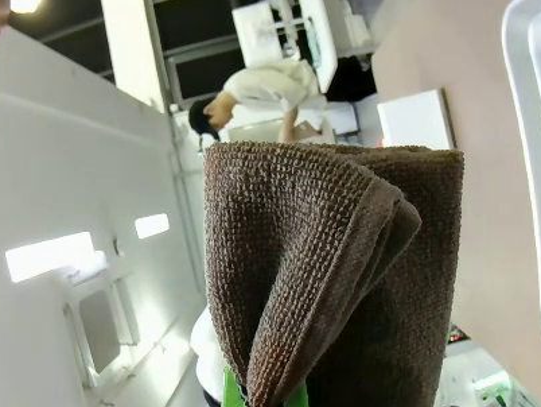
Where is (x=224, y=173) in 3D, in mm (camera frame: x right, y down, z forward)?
(-13, -9, 136)

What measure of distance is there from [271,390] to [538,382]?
586 millimetres

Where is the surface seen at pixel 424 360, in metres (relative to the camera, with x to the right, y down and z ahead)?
(0.050, 0.049, 0.146)

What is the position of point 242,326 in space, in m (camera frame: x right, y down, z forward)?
(-0.007, 0.033, 0.131)

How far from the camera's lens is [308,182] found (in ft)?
0.413

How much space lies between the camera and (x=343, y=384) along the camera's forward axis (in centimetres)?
13.6

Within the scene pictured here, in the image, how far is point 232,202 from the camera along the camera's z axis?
0.436 feet

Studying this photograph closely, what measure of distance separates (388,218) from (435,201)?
0.032 m

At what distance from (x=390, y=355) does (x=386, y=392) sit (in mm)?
12

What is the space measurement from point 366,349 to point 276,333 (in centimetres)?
3.5

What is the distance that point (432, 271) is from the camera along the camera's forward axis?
0.473 feet

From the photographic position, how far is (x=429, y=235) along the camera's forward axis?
14.4cm

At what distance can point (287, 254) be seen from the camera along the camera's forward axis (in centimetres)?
12.6

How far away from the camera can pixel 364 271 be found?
0.124m

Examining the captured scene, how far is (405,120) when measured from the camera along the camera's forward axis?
2.857ft

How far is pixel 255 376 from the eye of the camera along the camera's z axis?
0.118 m
